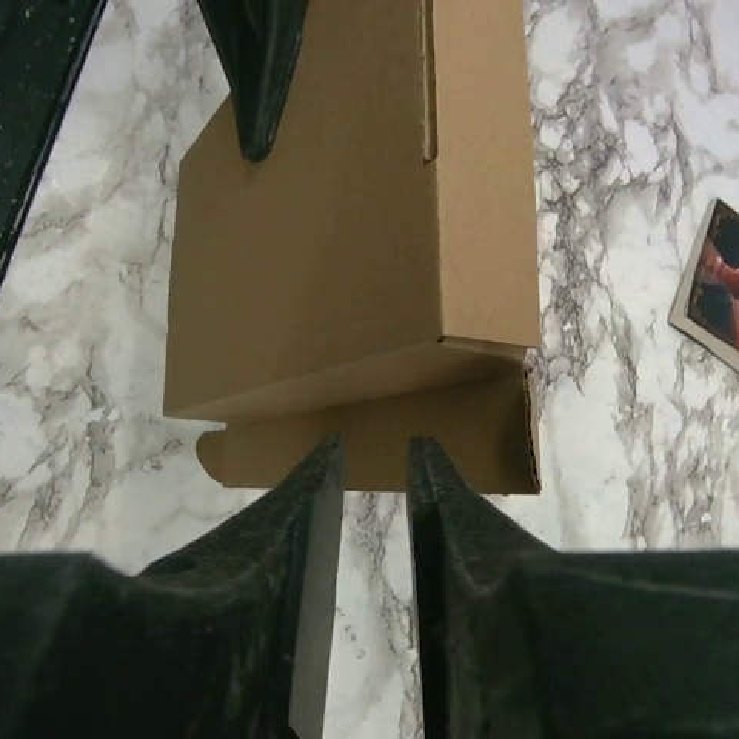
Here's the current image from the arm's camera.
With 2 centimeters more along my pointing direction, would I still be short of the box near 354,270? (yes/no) Yes
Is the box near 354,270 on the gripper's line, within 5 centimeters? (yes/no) Yes
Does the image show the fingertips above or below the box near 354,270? Below
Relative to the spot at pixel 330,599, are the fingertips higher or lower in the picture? Higher
